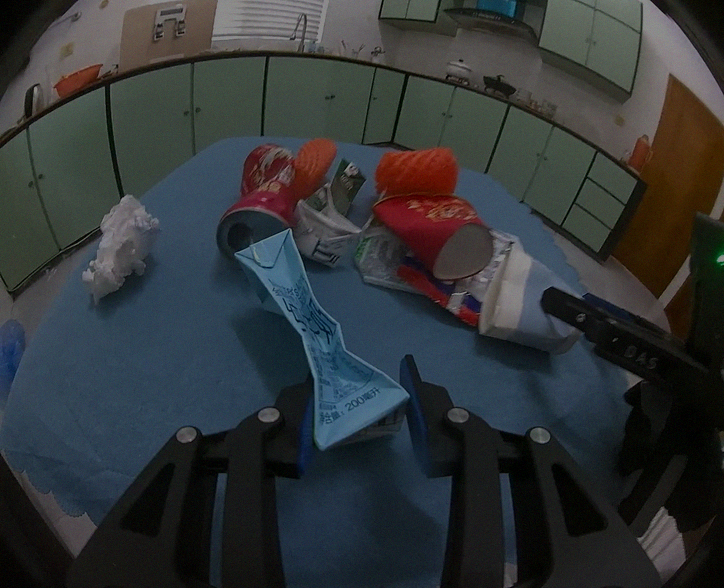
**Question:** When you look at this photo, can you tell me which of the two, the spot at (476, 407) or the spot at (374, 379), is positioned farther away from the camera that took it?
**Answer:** The spot at (476, 407) is further away.

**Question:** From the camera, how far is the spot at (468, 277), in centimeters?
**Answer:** 19.6 centimeters.

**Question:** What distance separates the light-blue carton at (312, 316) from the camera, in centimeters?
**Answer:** Approximately 12.6 centimeters.

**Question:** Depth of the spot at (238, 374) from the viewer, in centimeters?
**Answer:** Roughly 13.9 centimeters from the viewpoint.

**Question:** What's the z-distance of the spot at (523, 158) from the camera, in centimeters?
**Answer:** About 163.9 centimeters from the camera.

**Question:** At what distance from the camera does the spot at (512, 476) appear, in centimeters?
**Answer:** Depth: 6.2 centimeters.

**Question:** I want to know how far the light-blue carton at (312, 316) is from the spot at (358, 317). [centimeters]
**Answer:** Straight line: 6.0 centimeters.

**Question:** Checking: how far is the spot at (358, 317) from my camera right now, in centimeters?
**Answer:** 18.2 centimeters, roughly.

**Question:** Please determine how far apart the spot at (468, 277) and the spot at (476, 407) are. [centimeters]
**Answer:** About 9.4 centimeters, straight-line.

